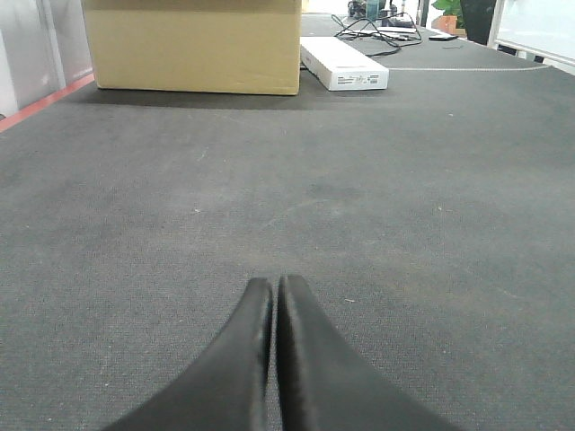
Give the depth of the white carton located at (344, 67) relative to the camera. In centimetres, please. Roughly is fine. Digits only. 105
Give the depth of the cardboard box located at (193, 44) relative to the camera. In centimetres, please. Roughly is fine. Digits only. 95
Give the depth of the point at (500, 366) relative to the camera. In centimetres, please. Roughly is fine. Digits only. 31
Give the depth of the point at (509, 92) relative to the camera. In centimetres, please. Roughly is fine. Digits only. 103
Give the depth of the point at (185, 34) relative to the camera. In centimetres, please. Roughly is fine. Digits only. 94
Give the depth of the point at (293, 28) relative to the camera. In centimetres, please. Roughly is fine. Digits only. 92
